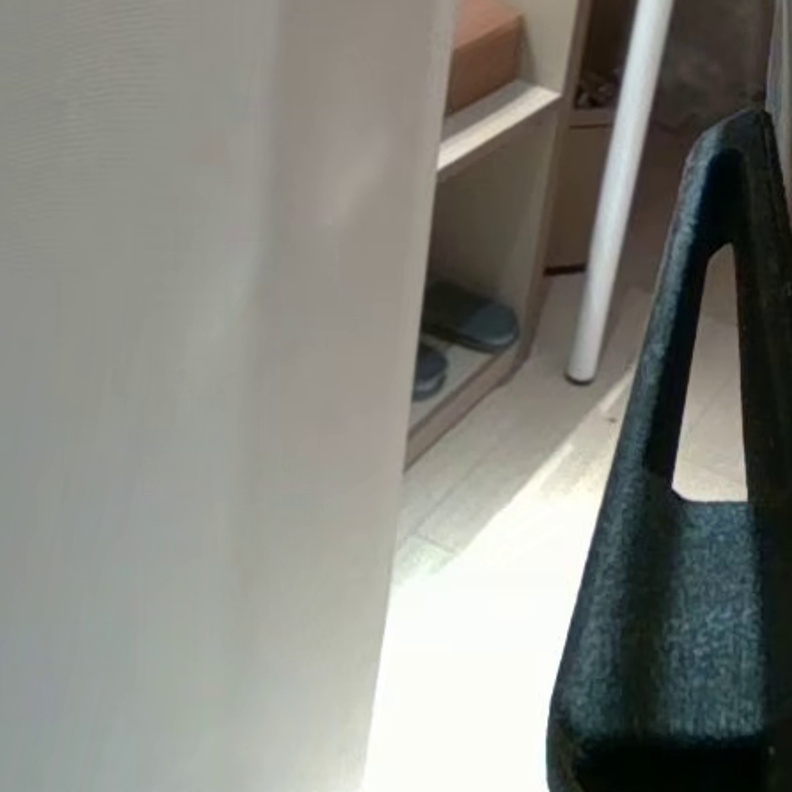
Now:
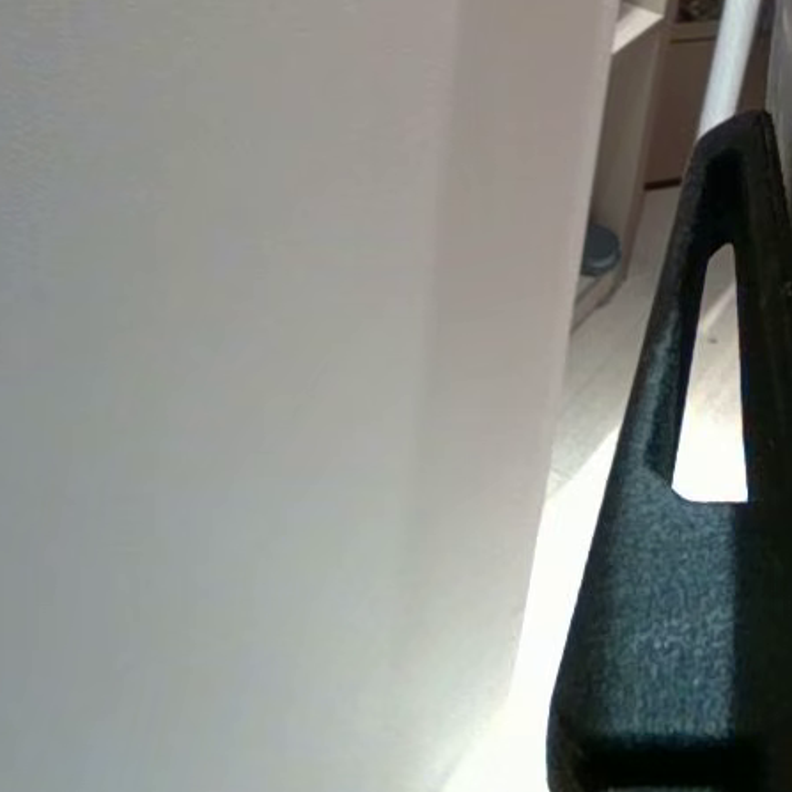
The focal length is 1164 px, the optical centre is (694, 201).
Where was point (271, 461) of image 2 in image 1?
[82, 455]
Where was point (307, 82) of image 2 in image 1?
[115, 65]
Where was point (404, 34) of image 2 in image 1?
[220, 31]
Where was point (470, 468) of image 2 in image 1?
[310, 496]
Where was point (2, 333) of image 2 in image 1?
out of view
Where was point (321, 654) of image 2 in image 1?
[142, 678]
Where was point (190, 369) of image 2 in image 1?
out of view
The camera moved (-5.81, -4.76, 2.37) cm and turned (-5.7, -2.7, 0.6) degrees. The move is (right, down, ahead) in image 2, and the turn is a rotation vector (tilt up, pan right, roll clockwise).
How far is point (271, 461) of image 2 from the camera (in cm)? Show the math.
In image 1: (82, 455)
Lens distortion: too large to triangulate
Depth ≈ 47.8 cm
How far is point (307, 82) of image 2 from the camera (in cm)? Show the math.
In image 1: (115, 65)
Lens distortion: too large to triangulate
Depth ≈ 39.1 cm
